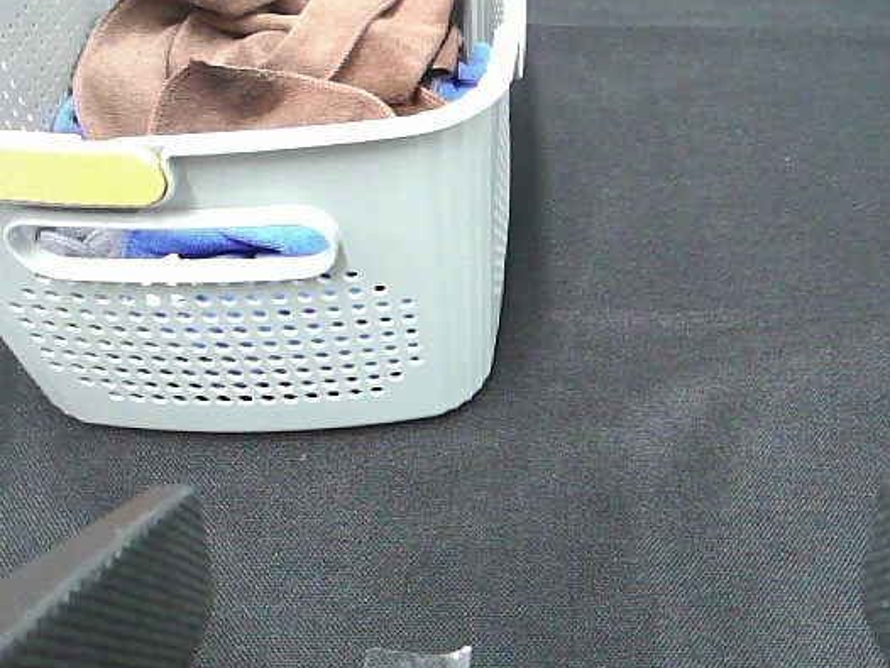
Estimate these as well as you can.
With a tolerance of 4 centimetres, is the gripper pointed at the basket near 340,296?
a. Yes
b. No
b

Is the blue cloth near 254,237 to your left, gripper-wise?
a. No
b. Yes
b

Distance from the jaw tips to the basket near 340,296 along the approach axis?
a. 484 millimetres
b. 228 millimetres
b

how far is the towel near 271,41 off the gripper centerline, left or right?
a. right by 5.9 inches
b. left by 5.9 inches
b

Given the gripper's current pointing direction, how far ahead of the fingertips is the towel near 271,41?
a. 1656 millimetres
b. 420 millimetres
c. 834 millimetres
b

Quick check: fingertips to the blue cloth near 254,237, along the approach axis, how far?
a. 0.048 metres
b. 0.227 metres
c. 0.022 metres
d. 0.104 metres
b

